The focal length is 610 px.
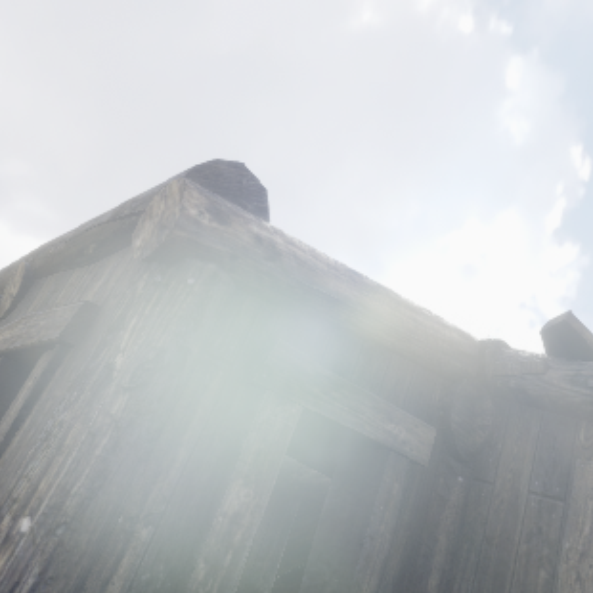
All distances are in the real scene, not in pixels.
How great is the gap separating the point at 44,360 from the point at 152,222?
2.79 ft

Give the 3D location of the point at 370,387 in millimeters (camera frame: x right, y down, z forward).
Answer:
(428, 525, 3426)

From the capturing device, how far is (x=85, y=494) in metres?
2.25

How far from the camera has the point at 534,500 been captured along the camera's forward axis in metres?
3.34

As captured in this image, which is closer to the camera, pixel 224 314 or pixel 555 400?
pixel 224 314

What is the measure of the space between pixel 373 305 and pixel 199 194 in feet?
3.91

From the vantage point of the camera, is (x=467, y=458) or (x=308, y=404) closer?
(x=308, y=404)

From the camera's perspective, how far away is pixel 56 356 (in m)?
2.94

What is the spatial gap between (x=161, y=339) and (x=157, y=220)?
1.89 ft

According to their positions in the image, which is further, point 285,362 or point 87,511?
point 285,362

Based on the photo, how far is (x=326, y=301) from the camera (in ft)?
10.5

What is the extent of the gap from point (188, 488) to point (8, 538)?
0.69 meters

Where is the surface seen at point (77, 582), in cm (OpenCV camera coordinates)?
(-77, 103, 222)

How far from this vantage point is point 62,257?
160 inches

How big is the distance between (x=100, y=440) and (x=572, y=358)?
2.94 m

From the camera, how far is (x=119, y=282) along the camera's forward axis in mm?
3051

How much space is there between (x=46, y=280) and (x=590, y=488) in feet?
11.8

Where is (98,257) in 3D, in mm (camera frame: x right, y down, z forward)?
(-1119, -211, 3643)

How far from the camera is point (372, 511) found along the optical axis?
3207 mm

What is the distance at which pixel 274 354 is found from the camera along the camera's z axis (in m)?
2.87

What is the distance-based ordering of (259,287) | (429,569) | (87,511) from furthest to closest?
(429,569), (259,287), (87,511)

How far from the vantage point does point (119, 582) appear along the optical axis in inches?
92.6

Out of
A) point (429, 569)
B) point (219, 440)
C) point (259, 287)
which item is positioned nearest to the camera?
point (219, 440)
